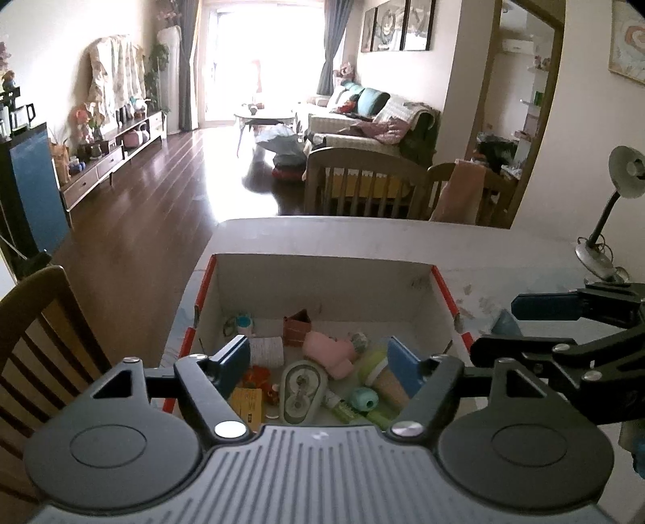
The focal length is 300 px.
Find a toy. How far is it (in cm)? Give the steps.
Location: (337, 355)
Endpoints: (302, 346), (352, 363)
Size in pixels = √((352 − 302)² + (363 − 346)²) = 53 px
Physical size ≈ 5.9 cm
Distance = focal length × physical size ÷ size in pixels = 300 × 5.9 ÷ 53 = 33.4 cm
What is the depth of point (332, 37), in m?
3.613
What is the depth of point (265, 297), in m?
0.382
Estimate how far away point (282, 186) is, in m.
2.628
